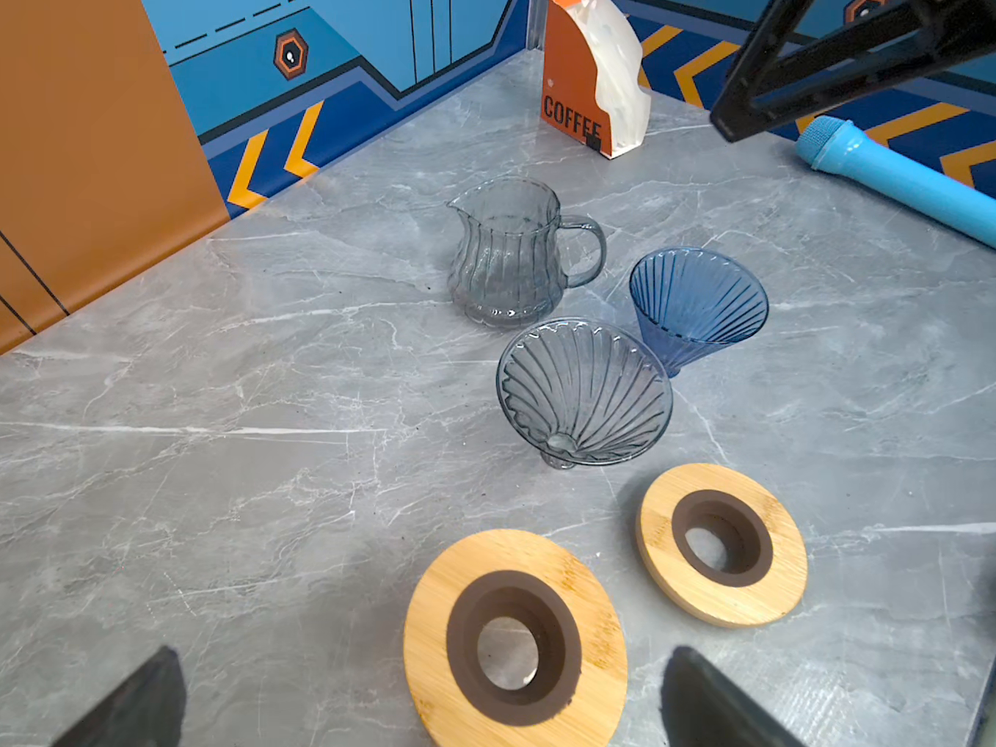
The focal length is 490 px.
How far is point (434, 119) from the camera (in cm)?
67.3
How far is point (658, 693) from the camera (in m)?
0.30
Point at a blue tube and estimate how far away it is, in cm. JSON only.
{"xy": [921, 184], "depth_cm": 49.7}
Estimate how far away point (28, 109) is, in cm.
42.1
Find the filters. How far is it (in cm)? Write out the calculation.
Location: (616, 46)
Edges: (543, 69), (642, 72)
Apparent size = sqrt((642 - 543)^2 + (72 - 69)^2) = 99 px
True size ≈ 11.4 cm
Distance = focal length * true size / apparent size = 490 * 11.4 / 99 = 56.4 cm
